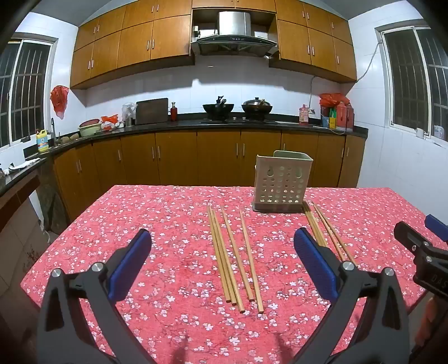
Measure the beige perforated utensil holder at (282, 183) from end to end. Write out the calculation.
Physical size ~ 15.7 cm
Edges: (279, 212), (285, 150)
Size in the image = sqrt((285 - 279)**2 + (212 - 150)**2) = 62 px
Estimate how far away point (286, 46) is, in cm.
127.2
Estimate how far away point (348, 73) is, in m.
1.347
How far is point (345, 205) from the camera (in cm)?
43.1
